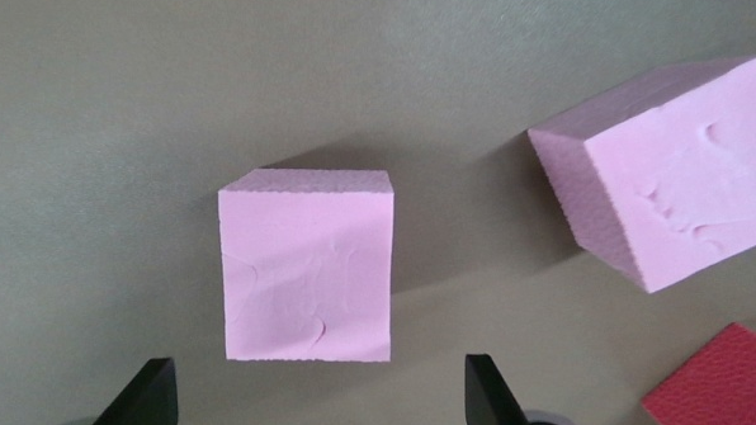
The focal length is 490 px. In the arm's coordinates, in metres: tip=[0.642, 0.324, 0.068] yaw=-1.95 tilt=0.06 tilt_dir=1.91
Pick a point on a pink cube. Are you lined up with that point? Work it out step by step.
Pink cube: pixel (308, 281)
Going straight down, the gripper lands at: (324, 347)
Error right in the picture ≈ -0.005 m
Error up in the picture ≈ 0.026 m
Picture right, in the arm's axes = (cos(yaw), sin(yaw)) = (cos(-1.95), sin(-1.95)) = (-0.370, -0.929)
Picture up, in the arm's axes = (-sin(yaw), cos(yaw)) = (0.929, -0.370)
Move = error right × picture right + error up × picture up = -0.005 × (-0.370, -0.929) + 0.026 × (0.929, -0.370) = (0.026, -0.005) m
Target = tip + move = (0.642, 0.324) + (0.026, -0.005) = (0.668, 0.319) m
Length of the move = √(0.026² + (-0.005)²) = 0.026 m
Lined up (within 0.02 m)? 0.026 ≥ 0.02, so no
